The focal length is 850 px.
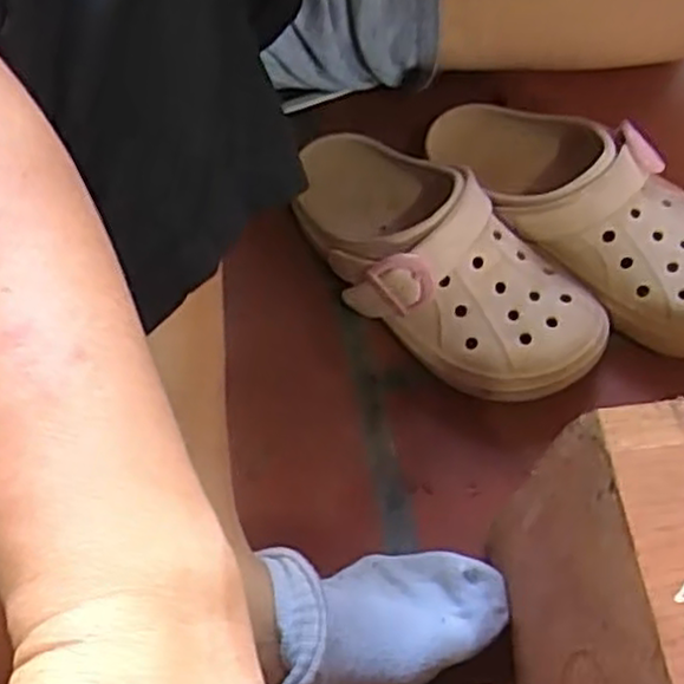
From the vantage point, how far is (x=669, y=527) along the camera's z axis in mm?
298

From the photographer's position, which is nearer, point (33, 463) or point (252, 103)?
point (33, 463)

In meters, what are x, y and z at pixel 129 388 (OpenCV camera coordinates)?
(-0.054, 0.012, 0.221)

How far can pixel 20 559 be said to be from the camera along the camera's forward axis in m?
0.195

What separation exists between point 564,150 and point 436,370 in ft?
0.624

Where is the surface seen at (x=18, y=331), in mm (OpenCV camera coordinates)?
(-80, -3, 216)

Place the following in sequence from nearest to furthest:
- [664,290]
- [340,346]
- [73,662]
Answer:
1. [73,662]
2. [664,290]
3. [340,346]

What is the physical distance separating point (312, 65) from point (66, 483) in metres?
0.483

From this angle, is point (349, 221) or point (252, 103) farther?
point (349, 221)

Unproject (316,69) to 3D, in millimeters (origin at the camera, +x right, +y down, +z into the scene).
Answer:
(-19, -199, 624)

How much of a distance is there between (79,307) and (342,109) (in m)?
0.484

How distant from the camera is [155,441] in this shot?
0.712ft

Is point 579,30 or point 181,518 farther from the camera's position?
point 579,30

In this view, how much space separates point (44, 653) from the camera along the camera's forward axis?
182 mm

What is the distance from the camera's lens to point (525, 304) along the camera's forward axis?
53.6cm

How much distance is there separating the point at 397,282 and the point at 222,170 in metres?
0.163

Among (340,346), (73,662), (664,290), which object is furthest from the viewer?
(340,346)

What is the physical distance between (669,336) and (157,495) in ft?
1.352

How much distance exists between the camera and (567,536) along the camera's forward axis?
37.5cm

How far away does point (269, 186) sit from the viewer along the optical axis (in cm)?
41.4

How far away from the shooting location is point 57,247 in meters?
0.232

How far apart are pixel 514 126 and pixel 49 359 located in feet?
1.541

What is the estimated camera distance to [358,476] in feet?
1.826
